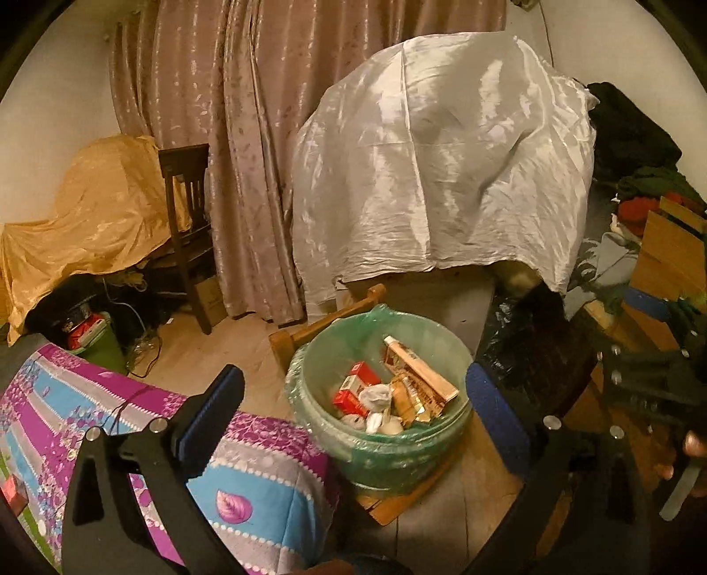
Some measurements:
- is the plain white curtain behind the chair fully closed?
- it's not plain white, it's a patterned pinkish-brown curtain
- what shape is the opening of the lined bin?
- round
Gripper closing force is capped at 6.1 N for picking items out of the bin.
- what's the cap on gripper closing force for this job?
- 6.1 N
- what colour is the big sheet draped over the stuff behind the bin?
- silvery grey
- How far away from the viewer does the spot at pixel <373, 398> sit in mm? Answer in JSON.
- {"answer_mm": 382}
